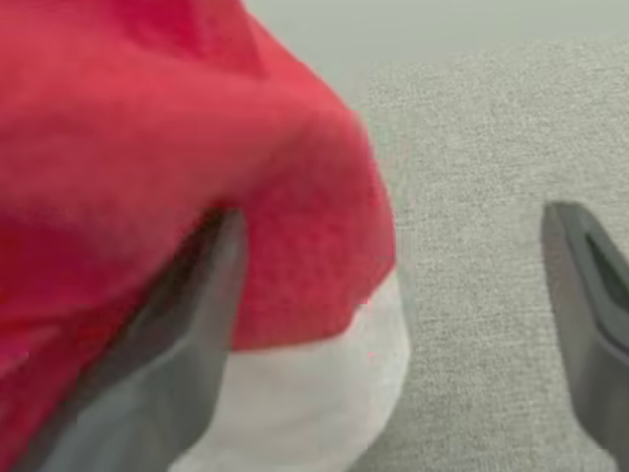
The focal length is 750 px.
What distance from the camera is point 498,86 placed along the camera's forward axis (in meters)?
0.358

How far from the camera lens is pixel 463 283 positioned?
249mm

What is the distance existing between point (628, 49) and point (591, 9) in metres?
0.333

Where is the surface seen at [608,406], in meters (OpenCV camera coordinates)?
(0.033, 0.019, 0.083)

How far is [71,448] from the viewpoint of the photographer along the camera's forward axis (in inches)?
2.84

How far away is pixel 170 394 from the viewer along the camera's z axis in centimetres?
8.3

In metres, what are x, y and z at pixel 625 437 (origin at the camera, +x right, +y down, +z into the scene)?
(0.034, 0.022, 0.080)

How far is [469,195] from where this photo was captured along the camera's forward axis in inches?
11.20

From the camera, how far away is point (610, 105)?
32.4cm

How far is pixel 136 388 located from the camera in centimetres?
7.9

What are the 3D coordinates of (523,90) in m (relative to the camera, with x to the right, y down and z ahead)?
(0.102, -0.070, 0.350)

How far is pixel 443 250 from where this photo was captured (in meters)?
0.263

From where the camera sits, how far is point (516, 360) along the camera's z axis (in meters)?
0.220
